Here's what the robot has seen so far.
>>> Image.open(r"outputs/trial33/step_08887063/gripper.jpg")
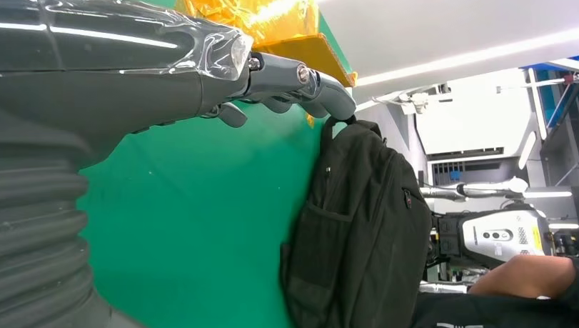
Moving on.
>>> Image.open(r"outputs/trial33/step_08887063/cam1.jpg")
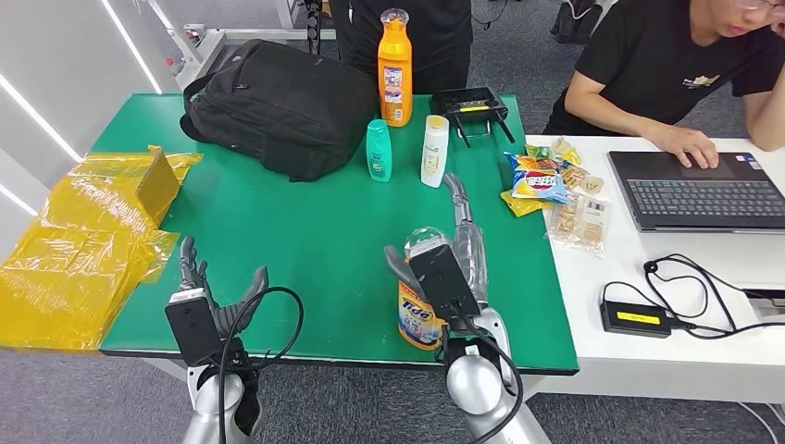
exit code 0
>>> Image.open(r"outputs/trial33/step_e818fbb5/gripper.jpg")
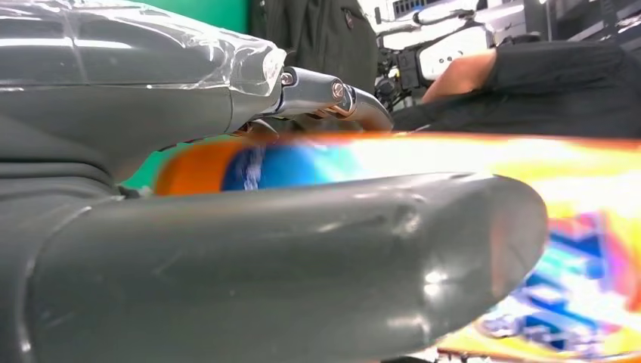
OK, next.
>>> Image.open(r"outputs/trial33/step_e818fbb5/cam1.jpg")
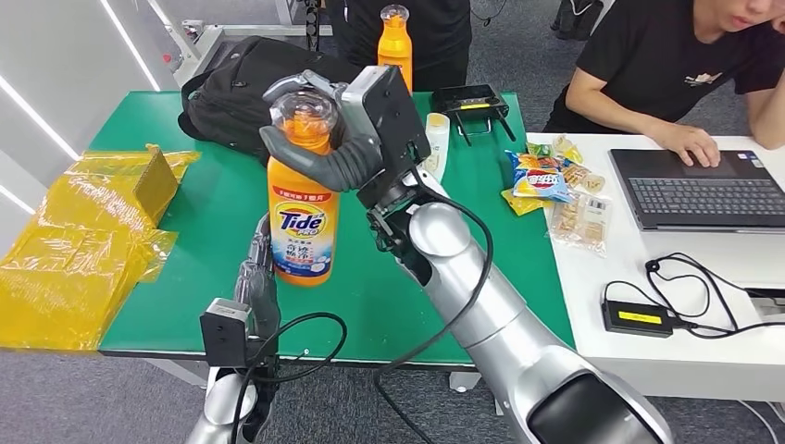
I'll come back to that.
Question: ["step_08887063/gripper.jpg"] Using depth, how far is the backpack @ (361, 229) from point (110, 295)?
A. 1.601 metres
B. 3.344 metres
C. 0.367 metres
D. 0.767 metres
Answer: C

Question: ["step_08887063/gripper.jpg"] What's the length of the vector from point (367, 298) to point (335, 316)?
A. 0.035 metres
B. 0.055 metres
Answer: B

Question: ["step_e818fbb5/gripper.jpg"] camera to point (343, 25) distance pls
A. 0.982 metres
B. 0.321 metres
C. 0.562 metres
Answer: C

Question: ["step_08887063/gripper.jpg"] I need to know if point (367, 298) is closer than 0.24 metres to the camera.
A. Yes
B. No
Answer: B

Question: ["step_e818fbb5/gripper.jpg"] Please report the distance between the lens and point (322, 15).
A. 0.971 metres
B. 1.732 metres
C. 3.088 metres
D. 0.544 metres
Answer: D

